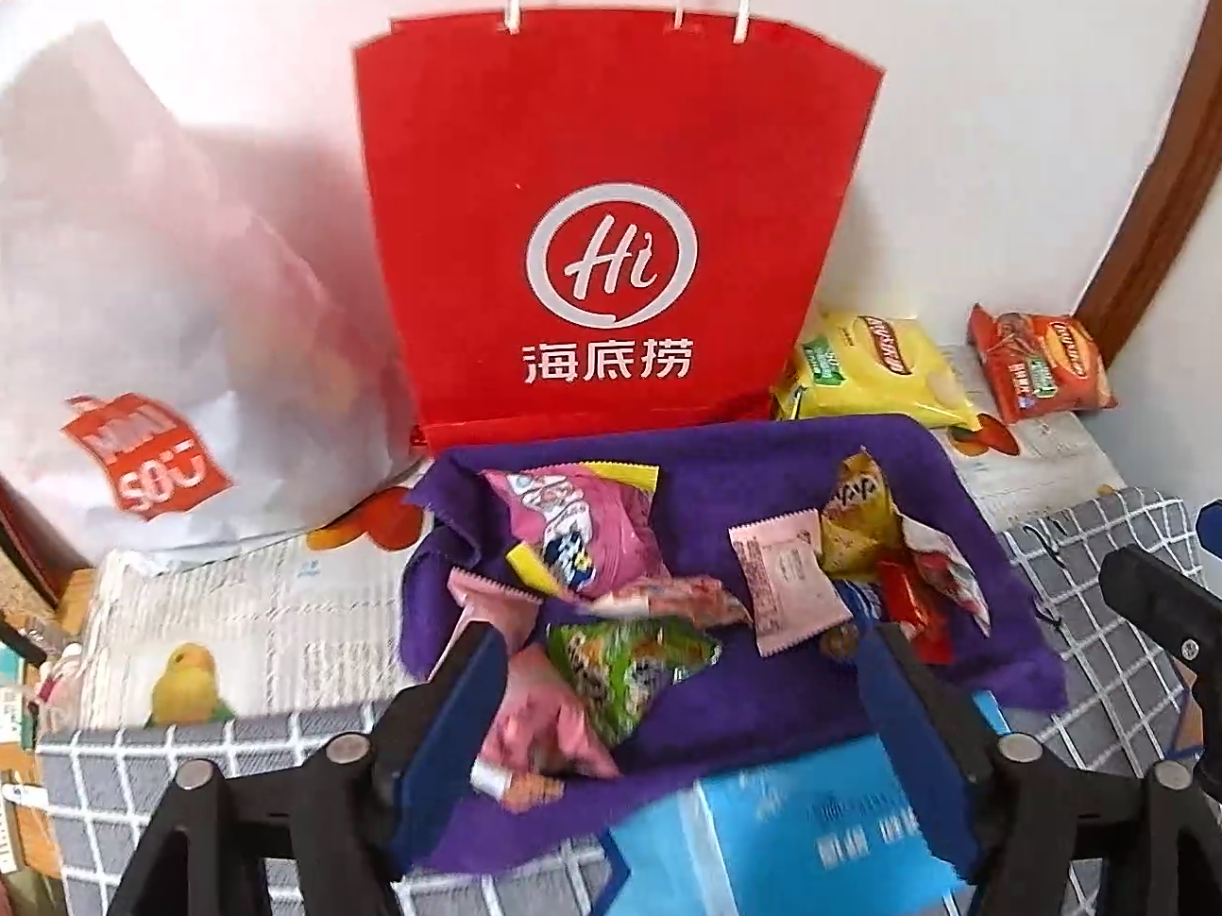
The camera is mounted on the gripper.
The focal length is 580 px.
Taking image rows numbered from the bottom, is the row of the pale pink sachet at 784,580 minus the row of the blue pouch negative or positive?
Positive
If the pink packet at 571,523 stays put and the blue pouch is nudged sideways toward it, is the blue pouch nudged right or left?
Left
Always grabbing the leftmost remaining item in view, which of the pink packet at 571,523 or the yellow packet at 859,518 gets picked second?
The yellow packet
